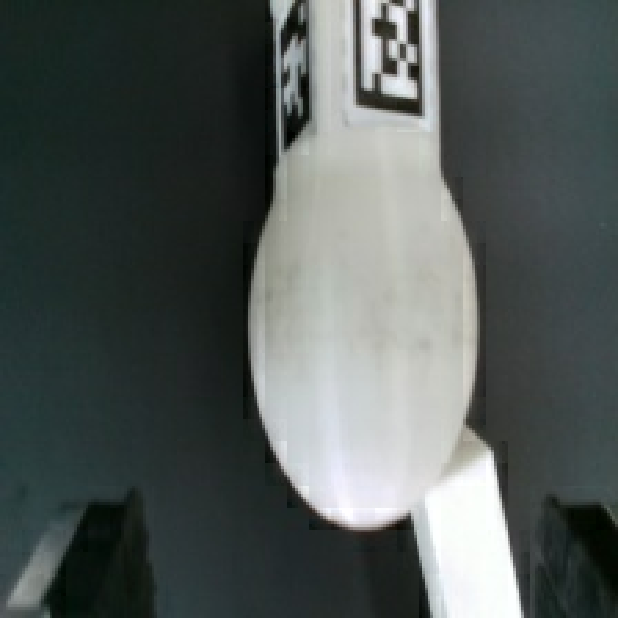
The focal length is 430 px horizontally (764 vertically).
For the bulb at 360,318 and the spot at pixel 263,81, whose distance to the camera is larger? spot at pixel 263,81
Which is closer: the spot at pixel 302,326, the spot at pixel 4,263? spot at pixel 302,326
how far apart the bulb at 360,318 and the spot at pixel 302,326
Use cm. 1.3
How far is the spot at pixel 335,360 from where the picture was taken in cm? 9.1
